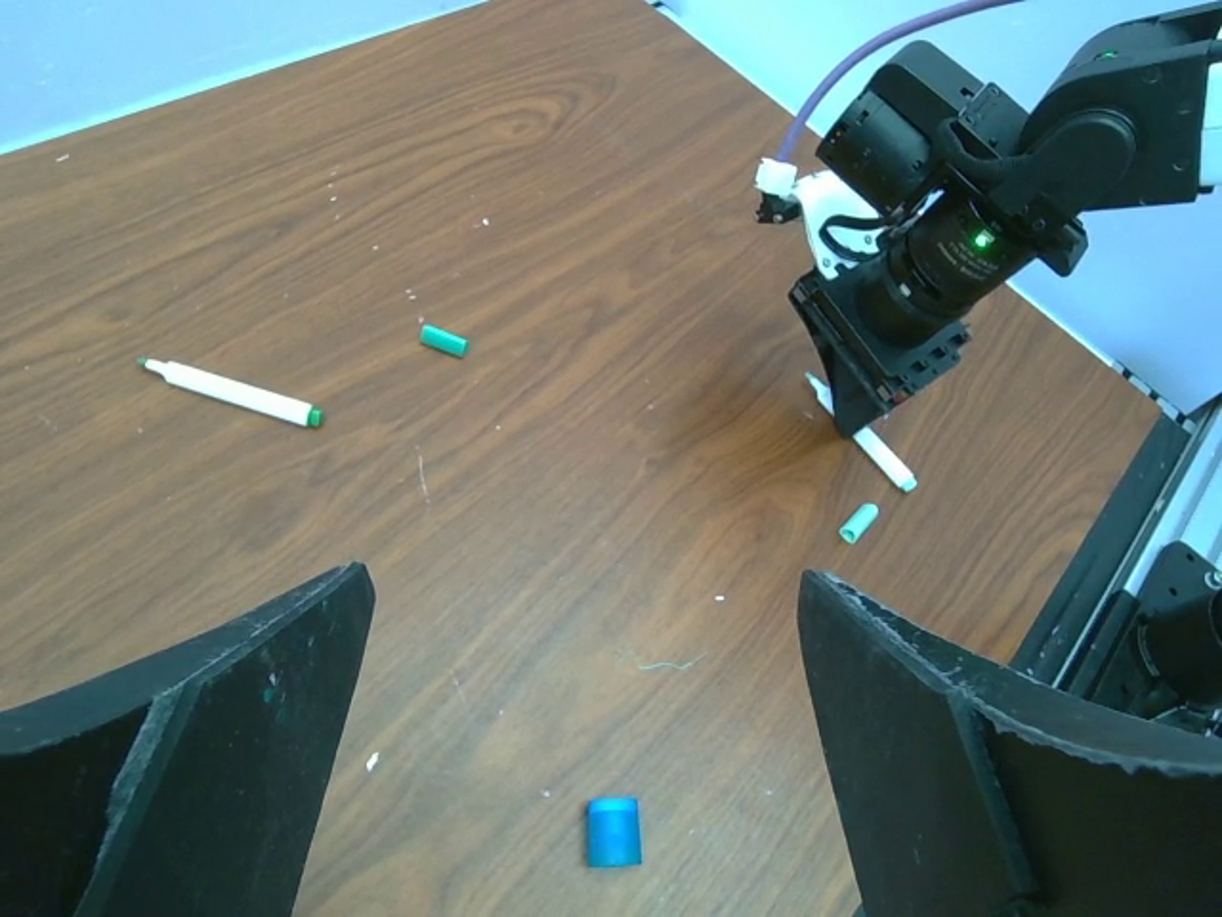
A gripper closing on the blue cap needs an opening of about 27 millimeters.
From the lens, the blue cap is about 363 millimeters away.
